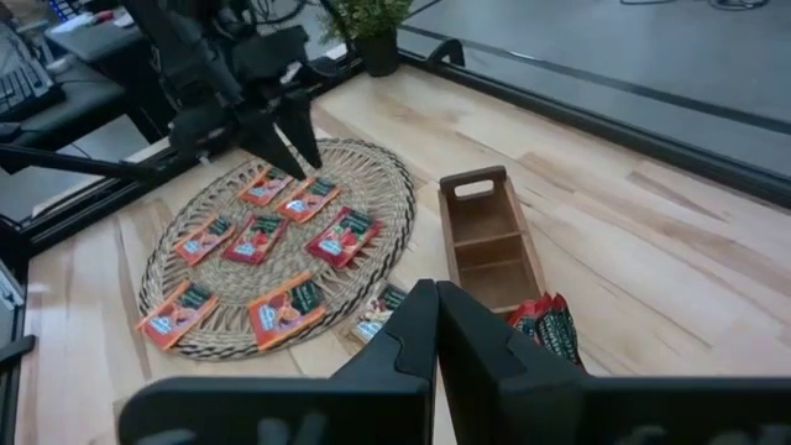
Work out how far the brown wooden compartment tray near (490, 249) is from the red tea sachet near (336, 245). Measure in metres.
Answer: About 0.182 m.
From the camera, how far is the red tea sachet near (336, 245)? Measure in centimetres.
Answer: About 47.2 cm.
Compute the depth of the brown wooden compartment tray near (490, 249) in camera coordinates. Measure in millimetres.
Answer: About 382 mm.
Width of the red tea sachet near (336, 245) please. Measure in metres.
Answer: About 0.076 m.
